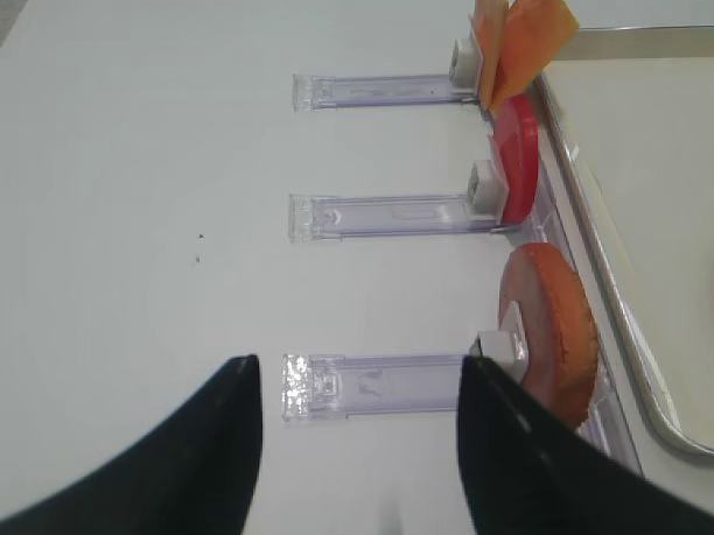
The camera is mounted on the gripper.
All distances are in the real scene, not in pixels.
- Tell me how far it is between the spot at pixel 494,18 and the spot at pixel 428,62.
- 10.0 centimetres
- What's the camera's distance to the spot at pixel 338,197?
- 41.9 centimetres
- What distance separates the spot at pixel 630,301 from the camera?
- 36.9 centimetres
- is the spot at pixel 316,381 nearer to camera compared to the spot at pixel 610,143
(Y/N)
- Y
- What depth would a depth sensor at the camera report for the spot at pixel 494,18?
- 41.6 centimetres
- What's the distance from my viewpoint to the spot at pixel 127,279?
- 38.1 centimetres
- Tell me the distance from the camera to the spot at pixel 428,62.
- 50.9 centimetres
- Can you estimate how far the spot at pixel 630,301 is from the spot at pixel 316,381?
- 20.6 centimetres
